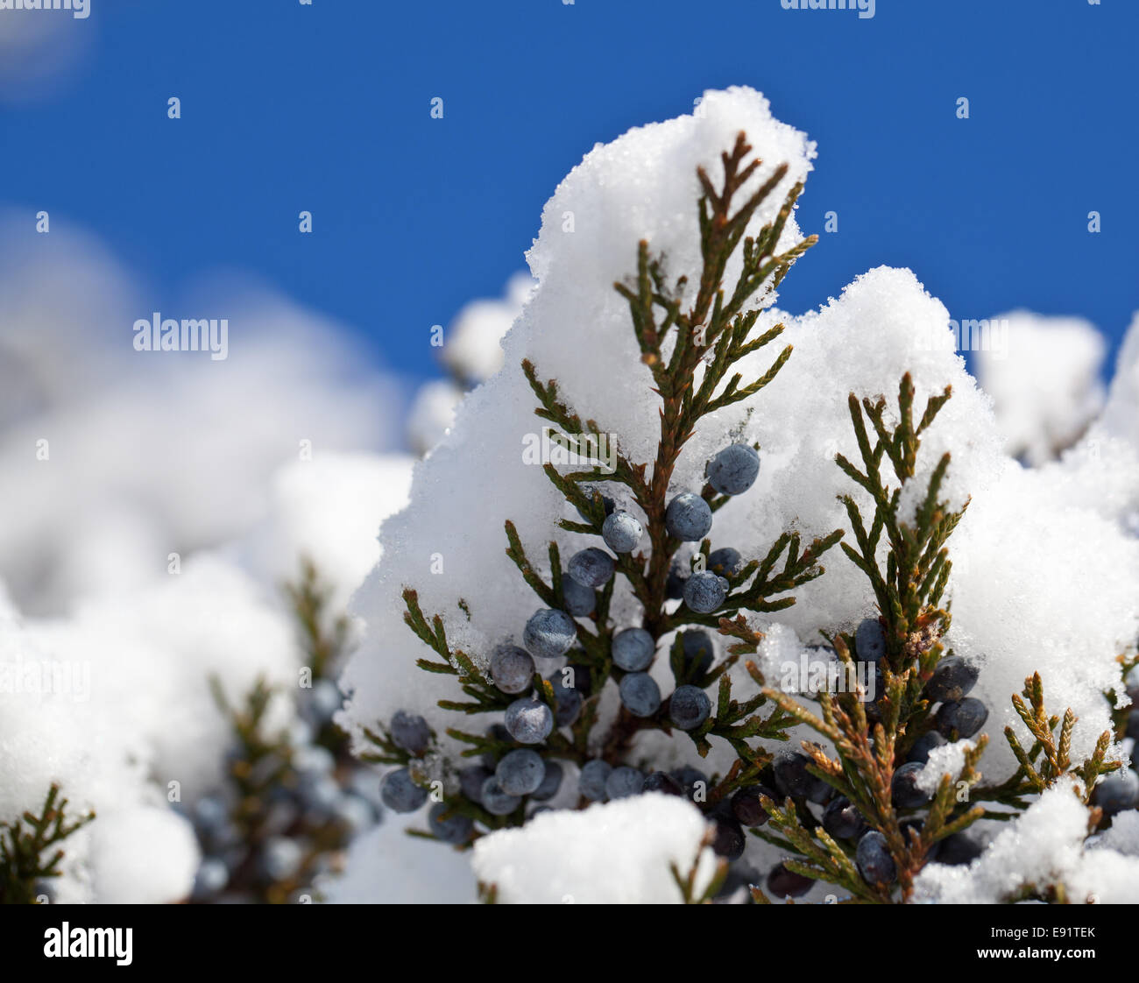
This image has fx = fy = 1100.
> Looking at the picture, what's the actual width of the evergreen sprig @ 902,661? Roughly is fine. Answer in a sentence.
The real-world width of the evergreen sprig @ 902,661 is close to 24 mm.
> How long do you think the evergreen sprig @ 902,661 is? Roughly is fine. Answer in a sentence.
Taking its longest dimension, the evergreen sprig @ 902,661 measures about 65 mm.
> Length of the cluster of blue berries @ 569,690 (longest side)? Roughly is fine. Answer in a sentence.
The estimate for the length of the cluster of blue berries @ 569,690 is 66 mm.
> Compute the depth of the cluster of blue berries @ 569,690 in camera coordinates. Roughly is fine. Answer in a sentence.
The camera's distance to the cluster of blue berries @ 569,690 comes out to 154 mm.
